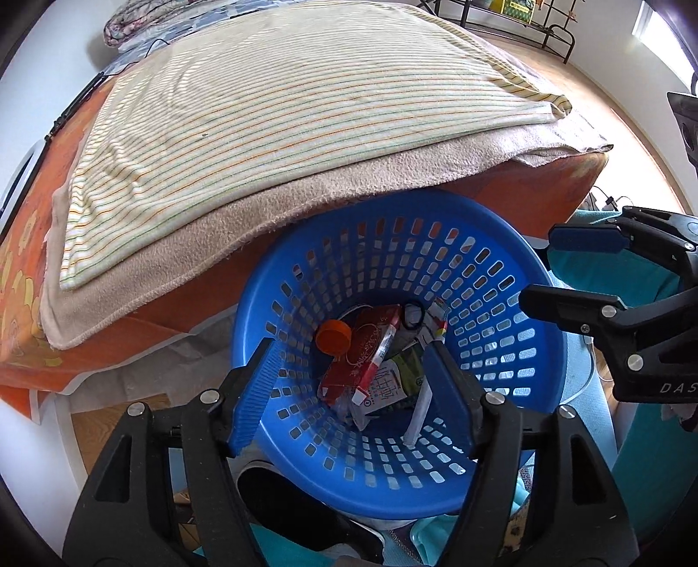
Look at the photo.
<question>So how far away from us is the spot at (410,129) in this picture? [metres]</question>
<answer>0.157 m</answer>
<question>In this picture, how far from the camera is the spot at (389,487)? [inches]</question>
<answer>5.9 in</answer>
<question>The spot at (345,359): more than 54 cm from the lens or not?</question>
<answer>no</answer>
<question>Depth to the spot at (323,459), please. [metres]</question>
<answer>0.170 m</answer>
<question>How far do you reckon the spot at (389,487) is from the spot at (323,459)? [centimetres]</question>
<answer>5.5 cm</answer>
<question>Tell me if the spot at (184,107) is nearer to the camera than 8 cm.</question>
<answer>no</answer>
